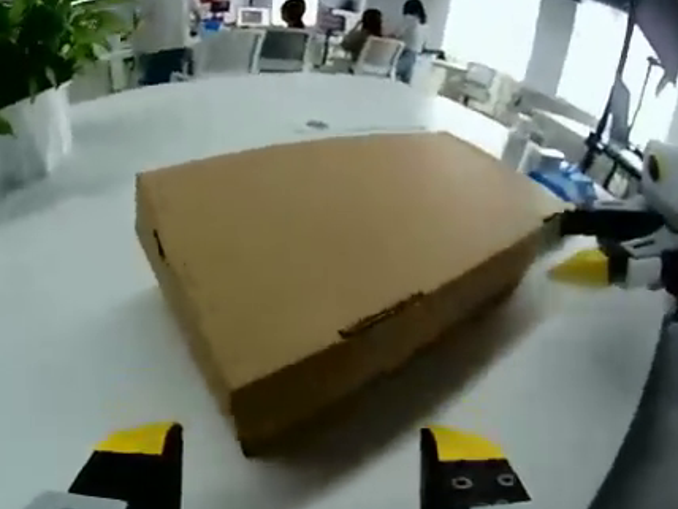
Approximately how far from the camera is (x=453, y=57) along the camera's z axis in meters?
4.328

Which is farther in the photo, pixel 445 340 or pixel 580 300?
pixel 580 300

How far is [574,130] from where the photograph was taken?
179.2 centimetres

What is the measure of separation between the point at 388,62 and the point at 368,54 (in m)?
0.280

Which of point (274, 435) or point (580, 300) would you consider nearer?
point (274, 435)

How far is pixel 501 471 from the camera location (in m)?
0.072

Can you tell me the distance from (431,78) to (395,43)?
1.685 m

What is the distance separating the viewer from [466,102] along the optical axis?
13.550 feet

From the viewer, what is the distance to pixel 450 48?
429.7 centimetres

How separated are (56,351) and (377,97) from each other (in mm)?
900

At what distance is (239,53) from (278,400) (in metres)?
2.313

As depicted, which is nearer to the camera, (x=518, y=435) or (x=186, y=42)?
(x=518, y=435)

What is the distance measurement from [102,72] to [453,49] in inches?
183.96

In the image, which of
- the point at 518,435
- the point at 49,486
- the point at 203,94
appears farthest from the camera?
the point at 203,94

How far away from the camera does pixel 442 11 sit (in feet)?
13.483

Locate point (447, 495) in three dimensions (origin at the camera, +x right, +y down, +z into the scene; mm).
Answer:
(29, 58, 64)

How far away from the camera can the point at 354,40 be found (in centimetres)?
264.7

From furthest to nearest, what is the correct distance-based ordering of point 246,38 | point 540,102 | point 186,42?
point 540,102 > point 186,42 > point 246,38

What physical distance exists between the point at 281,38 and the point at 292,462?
103.98 inches

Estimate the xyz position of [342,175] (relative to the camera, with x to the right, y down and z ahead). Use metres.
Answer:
(0.003, -0.049, 0.203)

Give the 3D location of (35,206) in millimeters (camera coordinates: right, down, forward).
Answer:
(-368, -67, 283)

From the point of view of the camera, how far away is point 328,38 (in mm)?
3194

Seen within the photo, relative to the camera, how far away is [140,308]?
0.683 feet
